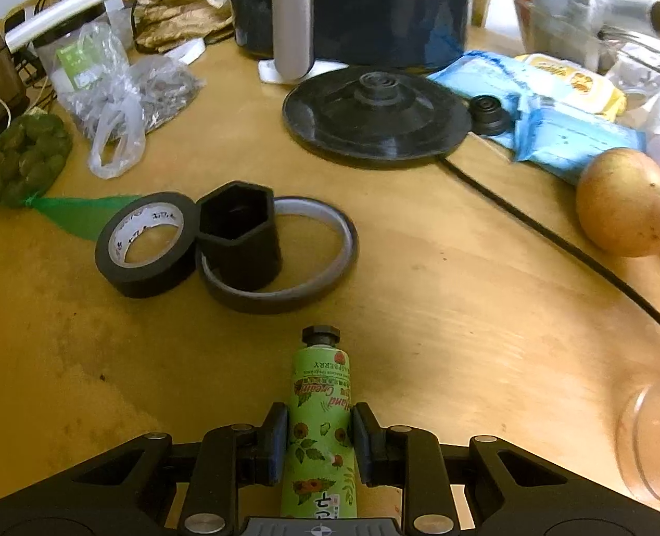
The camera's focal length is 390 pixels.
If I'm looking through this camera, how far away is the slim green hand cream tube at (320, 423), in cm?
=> about 12.0 centimetres
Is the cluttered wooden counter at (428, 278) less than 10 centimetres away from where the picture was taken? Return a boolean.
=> false
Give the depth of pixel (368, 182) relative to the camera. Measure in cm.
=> about 26.2 centimetres
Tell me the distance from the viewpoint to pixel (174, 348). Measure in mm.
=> about 195 millimetres
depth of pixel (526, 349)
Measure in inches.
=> about 7.4 inches
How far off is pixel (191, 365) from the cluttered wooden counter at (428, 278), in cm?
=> about 13.7 centimetres
